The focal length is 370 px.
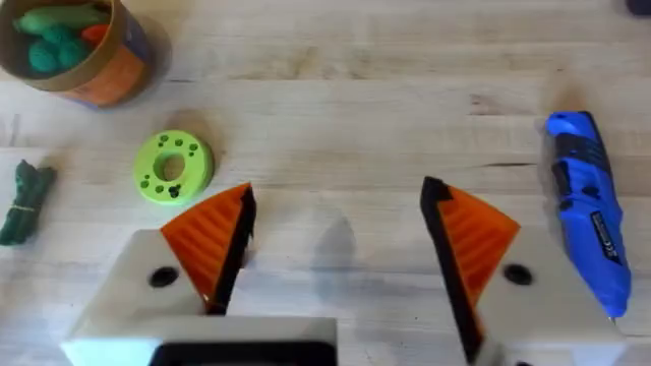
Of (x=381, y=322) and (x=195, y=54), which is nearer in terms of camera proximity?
(x=381, y=322)

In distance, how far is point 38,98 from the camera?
1.594 feet

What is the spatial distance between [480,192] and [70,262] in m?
0.476

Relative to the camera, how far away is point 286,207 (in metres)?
0.428

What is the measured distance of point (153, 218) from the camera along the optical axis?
438 millimetres

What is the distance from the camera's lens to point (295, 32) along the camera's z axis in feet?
1.572

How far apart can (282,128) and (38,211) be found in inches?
12.22

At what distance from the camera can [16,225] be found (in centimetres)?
42.9

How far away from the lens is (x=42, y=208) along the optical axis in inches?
17.73

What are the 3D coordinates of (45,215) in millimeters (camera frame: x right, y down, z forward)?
(-343, 45, 448)

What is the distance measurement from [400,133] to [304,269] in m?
0.191

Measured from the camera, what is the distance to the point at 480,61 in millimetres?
451

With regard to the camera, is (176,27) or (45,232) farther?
(176,27)

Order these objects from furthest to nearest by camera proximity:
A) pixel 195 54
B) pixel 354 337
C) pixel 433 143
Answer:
1. pixel 195 54
2. pixel 433 143
3. pixel 354 337

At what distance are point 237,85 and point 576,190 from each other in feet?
1.304

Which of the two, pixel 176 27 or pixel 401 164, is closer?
pixel 401 164

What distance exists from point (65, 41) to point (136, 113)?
10.8 centimetres

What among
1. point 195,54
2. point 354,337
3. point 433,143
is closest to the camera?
point 354,337

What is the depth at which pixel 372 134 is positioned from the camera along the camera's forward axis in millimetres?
440

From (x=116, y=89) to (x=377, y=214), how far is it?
1.101ft

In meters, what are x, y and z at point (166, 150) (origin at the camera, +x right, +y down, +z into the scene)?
(-0.191, -0.031, 0.435)

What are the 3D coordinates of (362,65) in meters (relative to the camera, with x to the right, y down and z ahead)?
(0.040, -0.139, 0.461)

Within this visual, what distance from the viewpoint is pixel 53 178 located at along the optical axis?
1.504ft
